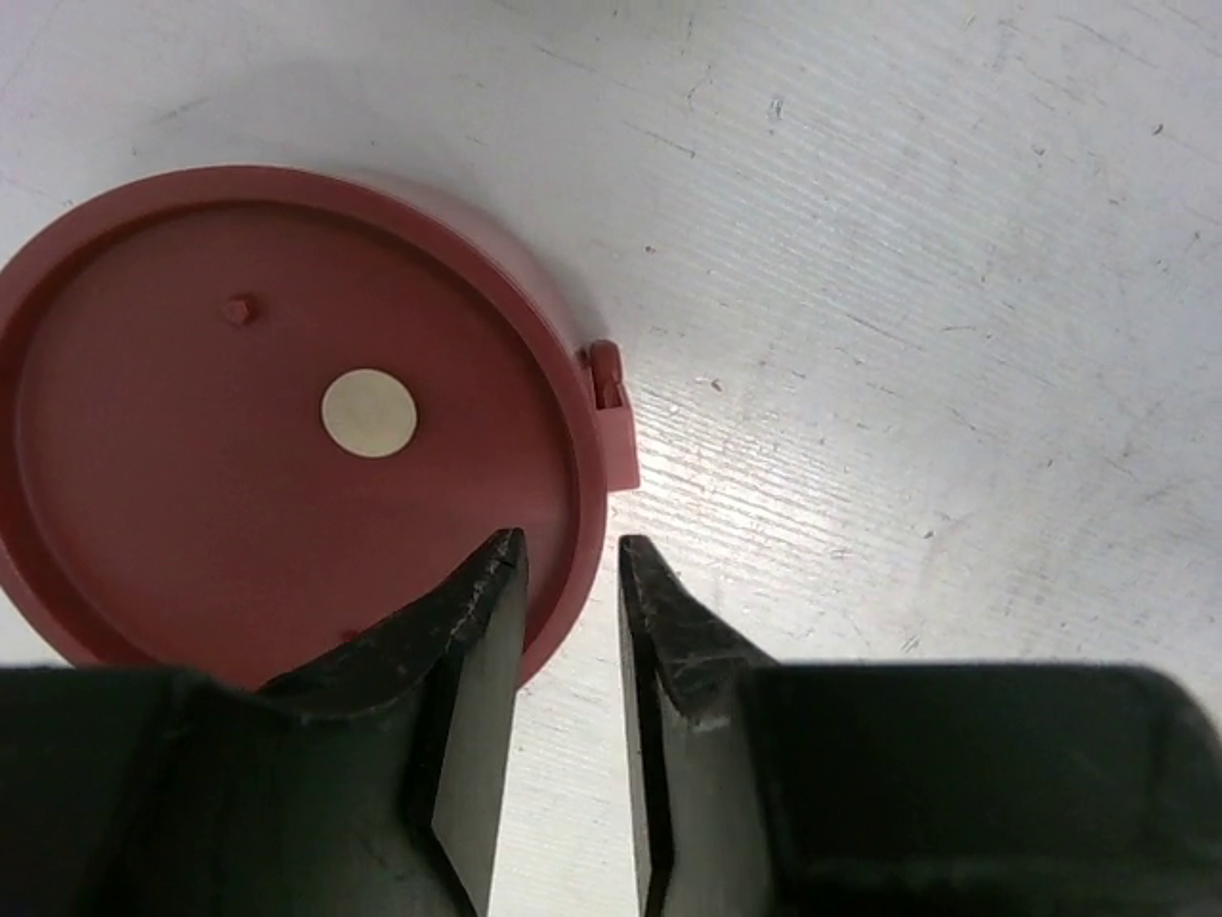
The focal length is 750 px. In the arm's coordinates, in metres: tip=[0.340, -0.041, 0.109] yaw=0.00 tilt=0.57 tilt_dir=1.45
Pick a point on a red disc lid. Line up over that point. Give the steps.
Red disc lid: pixel (281, 396)
Where the gripper would land: (565, 492)
Error right in the image: about -0.064 m
Error up in the image: about 0.024 m
Image right, in the arm's axes = (cos(yaw), sin(yaw)) = (cos(0.00), sin(0.00)) = (1.000, 0.000)
Image up, in the arm's axes = (-sin(yaw), cos(yaw)) = (0.000, 1.000)
Move = error right * image right + error up * image up = -0.064 * (1.000, 0.000) + 0.024 * (0.000, 1.000) = (-0.064, 0.024) m
New position = tip + move = (0.340, -0.041) + (-0.064, 0.024) = (0.276, -0.017) m
Distance to move = sqrt((-0.064)^2 + 0.024^2) = 0.068 m
Already lined up (within 0.02 m)? 0.068 >= 0.02, so no
